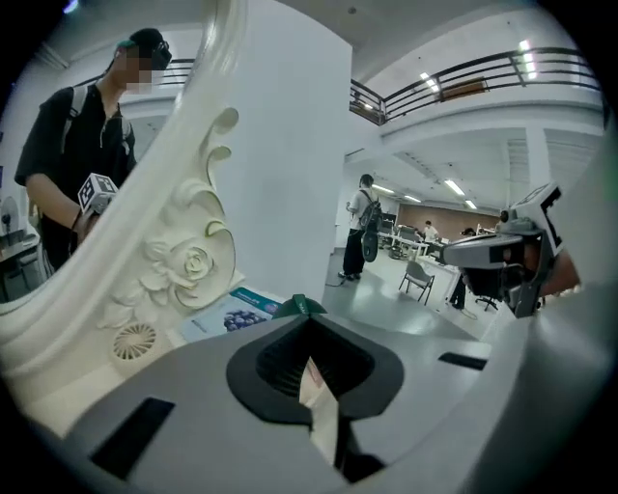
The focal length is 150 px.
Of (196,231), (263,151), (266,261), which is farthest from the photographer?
(266,261)

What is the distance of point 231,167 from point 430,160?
177.13 inches

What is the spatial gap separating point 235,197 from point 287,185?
18.6cm

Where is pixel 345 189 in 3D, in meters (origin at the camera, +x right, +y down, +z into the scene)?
(1.049, -1.509, 3.824)

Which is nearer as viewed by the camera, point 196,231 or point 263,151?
point 196,231

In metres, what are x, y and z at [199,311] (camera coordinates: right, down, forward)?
(-0.170, 0.106, 0.188)

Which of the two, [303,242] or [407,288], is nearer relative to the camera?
[303,242]

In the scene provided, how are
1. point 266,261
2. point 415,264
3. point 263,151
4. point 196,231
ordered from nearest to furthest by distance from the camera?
point 196,231 < point 263,151 < point 266,261 < point 415,264

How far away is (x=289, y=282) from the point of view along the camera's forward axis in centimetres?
60.4

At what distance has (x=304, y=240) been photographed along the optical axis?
1.928 ft

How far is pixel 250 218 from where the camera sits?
0.476 metres

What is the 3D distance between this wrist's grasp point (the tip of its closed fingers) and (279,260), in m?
0.465

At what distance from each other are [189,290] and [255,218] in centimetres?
35.1

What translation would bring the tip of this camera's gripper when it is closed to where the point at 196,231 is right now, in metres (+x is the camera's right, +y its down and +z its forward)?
(-0.161, -0.071, 0.064)

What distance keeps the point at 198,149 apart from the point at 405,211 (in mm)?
6102

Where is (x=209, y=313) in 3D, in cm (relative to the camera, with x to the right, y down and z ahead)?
(-15.5, 11.0, 19.4)

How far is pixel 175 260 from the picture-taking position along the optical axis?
0.466ft

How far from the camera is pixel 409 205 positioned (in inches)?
185.14

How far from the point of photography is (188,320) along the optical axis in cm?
16.6

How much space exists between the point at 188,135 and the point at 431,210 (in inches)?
247.38

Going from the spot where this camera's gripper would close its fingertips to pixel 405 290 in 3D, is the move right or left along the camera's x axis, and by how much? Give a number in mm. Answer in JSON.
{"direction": "right", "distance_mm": 1806}

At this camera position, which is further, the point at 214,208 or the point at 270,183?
the point at 270,183

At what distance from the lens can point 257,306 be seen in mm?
237

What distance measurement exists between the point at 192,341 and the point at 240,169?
47.1 cm

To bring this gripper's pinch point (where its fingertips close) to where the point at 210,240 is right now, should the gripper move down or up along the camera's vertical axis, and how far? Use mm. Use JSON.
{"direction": "up", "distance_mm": 58}

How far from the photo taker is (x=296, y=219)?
0.552 meters

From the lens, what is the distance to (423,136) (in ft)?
5.951
